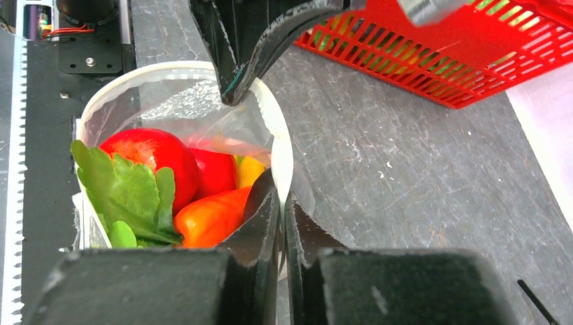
Is the spot at column 473, row 24 further away from the camera than the spot at column 30, row 235? Format: JSON
Answer: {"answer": true}
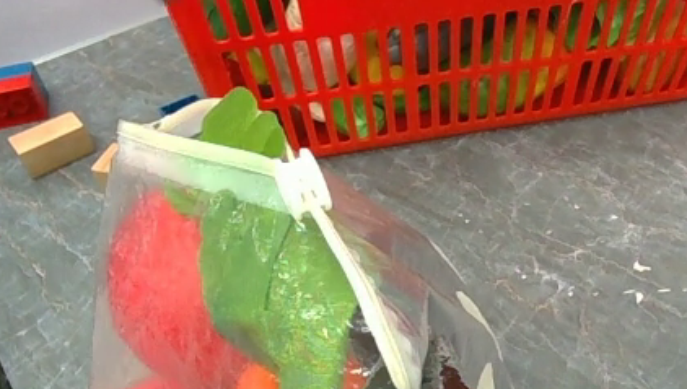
Is the spot at column 544, row 345 further away from the camera than the spot at column 147, row 349? Format: JSON
Answer: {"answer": true}
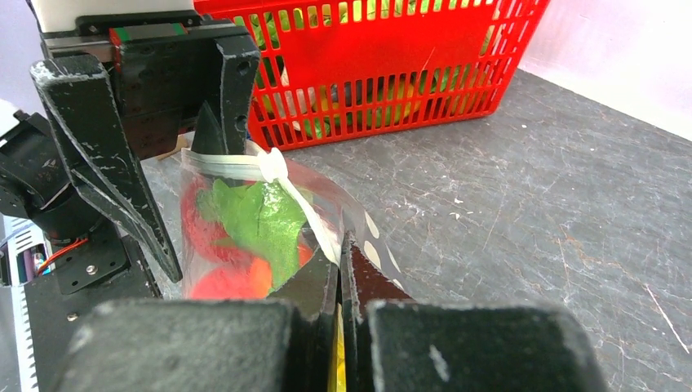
Is the spot at column 649, row 291 further away from the camera than the spot at column 289, row 220? Format: JSON
Answer: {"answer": true}
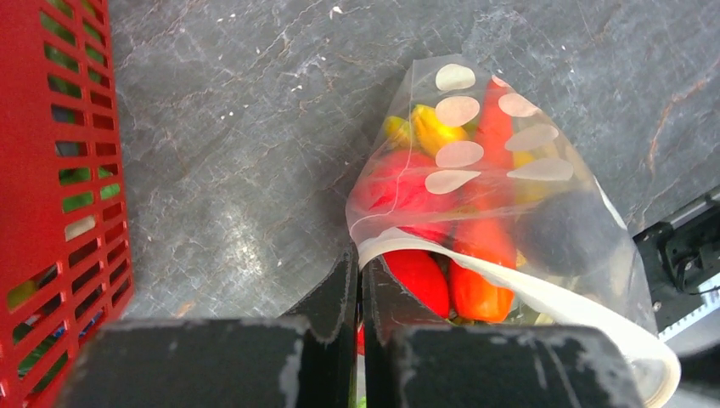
Is the spot at column 638, row 195 further away from the camera than the spot at column 277, row 64? Format: JSON
Answer: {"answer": true}
